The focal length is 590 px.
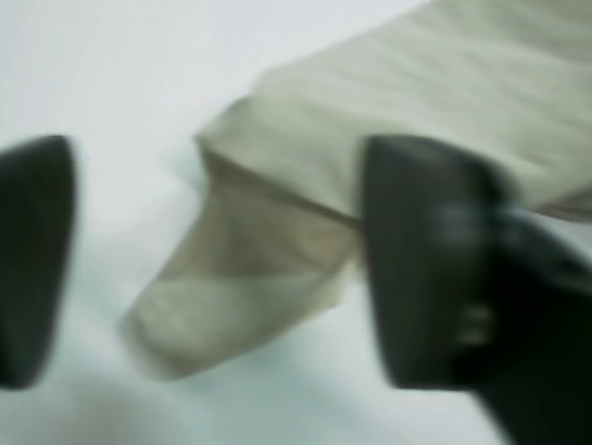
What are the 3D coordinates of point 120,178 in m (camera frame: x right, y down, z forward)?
(-0.085, -0.021, 0.275)

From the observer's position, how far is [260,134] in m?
0.177

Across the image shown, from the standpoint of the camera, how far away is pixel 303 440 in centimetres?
20.4

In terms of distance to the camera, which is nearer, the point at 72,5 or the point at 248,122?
the point at 248,122

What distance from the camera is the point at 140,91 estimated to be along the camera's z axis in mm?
290

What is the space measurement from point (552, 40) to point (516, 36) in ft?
0.038

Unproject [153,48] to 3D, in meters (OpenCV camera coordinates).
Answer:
(-0.074, -0.090, 0.297)

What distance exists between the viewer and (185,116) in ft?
0.897

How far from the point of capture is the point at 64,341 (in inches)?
10.02

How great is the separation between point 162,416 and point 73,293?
0.247ft

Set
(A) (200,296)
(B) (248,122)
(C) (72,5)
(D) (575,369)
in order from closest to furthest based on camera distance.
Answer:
1. (D) (575,369)
2. (B) (248,122)
3. (A) (200,296)
4. (C) (72,5)

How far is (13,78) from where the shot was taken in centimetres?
33.5

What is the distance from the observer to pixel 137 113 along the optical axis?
0.938 feet

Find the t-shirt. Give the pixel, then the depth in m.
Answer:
(232, 292), 0.232 m

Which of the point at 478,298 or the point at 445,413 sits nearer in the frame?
the point at 478,298

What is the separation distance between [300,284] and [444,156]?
133 millimetres

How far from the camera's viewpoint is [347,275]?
0.216 m
